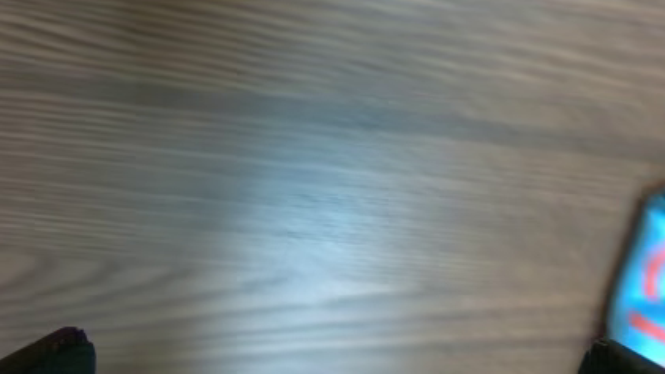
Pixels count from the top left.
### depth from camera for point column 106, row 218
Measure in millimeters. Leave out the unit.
230

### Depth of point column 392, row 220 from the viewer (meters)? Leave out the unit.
0.234

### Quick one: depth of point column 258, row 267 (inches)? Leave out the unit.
9.7

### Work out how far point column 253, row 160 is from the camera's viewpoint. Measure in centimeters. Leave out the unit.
21.7

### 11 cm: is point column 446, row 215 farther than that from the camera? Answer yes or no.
Yes.

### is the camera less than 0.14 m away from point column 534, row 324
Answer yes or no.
No.

